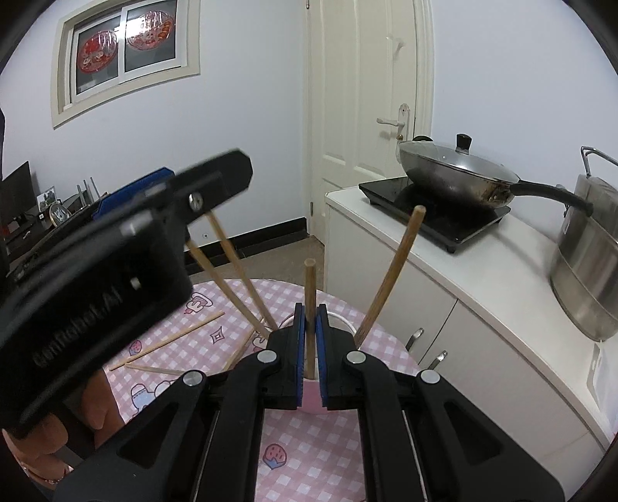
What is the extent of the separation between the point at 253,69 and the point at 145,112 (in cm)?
71.4

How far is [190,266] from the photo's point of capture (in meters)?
1.60

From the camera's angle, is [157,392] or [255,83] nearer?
[157,392]

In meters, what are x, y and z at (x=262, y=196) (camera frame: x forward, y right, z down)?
(1.655, -0.321, -0.397)

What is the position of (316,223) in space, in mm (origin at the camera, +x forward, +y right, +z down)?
(1794, 67, -216)

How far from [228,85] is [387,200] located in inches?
50.99

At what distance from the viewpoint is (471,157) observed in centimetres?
45.8

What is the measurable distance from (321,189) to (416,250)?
1266mm

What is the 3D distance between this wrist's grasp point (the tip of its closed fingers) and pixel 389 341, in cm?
24.4

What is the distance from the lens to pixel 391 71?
2.438ft

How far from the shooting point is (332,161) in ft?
4.49

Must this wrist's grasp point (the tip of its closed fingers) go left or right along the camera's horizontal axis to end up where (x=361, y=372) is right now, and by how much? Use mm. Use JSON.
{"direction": "right", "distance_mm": 17}

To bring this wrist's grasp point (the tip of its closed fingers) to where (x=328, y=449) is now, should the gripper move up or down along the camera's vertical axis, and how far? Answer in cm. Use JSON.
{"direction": "down", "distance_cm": 18.4}

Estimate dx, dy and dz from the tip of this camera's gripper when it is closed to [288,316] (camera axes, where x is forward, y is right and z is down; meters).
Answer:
(0.239, -0.032, 0.065)

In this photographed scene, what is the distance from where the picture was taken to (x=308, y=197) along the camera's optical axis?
1771mm

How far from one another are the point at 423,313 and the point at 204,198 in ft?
1.40

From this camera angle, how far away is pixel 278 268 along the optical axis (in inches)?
62.41

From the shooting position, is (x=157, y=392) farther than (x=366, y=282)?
No

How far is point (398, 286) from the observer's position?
0.44 meters

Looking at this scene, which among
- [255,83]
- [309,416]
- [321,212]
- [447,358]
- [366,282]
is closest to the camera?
[309,416]

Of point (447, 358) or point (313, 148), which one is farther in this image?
point (313, 148)

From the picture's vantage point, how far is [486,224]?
0.40m

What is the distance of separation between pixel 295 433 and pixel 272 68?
1.70 metres

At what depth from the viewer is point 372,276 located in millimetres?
513

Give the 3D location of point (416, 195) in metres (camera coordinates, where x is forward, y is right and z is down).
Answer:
(0.497, 0.249, -0.128)

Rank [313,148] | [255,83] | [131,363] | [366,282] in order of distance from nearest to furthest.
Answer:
[131,363]
[366,282]
[255,83]
[313,148]

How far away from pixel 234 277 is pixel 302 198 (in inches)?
30.93
